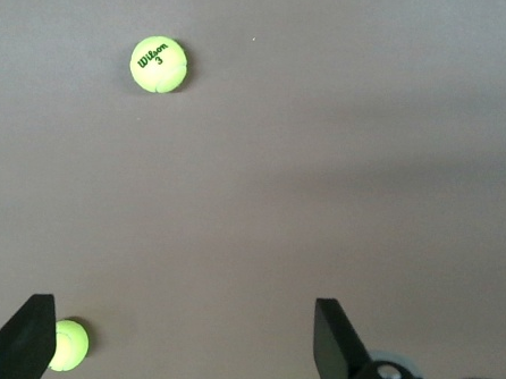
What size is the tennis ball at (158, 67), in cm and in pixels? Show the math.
Actual span: about 6.5 cm
Endpoints: (158, 36), (158, 92)
Span in pixels = 92 - 36 = 56 px
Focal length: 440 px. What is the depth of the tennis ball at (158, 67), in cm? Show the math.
Distance = focal length * actual span / span in pixels = 440 * 6.5 / 56 = 51.1 cm
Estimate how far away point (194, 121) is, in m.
0.586
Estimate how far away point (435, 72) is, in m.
0.558
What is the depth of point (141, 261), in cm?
62.9
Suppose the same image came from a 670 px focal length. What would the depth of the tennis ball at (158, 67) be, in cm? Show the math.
Distance = focal length * actual span / span in pixels = 670 * 6.5 / 56 = 77.8 cm
